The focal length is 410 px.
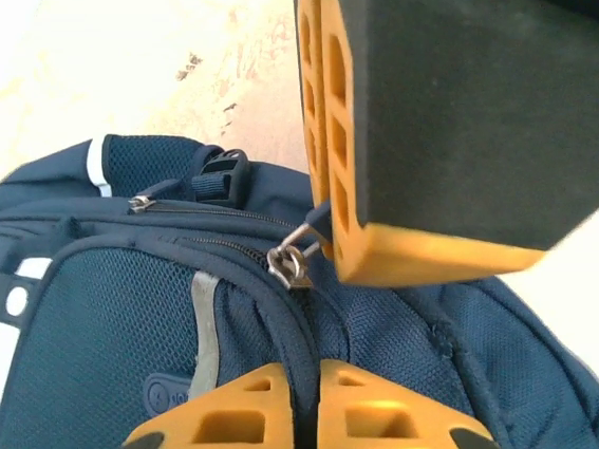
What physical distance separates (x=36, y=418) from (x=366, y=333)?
0.118 meters

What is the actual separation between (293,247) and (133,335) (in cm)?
6.7

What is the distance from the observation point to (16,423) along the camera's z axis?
0.471 ft

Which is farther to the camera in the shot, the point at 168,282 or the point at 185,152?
the point at 185,152

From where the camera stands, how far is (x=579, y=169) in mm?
61

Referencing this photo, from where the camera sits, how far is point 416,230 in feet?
0.211

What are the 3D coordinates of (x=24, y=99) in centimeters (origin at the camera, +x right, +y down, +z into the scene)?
(-29.9, -13.6, 44.7)

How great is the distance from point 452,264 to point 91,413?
124 millimetres

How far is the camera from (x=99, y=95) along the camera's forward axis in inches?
15.95

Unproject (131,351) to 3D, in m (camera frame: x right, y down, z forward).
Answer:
(-0.053, 0.040, 0.129)

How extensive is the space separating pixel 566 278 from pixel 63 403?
236mm

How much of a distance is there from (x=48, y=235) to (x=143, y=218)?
69 millimetres

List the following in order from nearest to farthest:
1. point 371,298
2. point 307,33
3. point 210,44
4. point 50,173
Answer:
point 307,33
point 371,298
point 50,173
point 210,44

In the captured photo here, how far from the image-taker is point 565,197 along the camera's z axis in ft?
0.210

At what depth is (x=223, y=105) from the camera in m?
0.344

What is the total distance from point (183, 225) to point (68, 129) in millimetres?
317

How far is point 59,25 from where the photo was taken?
1.574ft

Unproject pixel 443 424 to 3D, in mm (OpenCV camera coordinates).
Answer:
(22, 31, 63)

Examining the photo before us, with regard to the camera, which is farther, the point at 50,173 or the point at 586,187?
the point at 50,173

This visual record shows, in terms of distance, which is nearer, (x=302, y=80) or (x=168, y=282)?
(x=302, y=80)

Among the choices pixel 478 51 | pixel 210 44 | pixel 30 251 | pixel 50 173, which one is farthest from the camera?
pixel 210 44

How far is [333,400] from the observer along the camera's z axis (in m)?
0.071

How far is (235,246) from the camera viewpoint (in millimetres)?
127
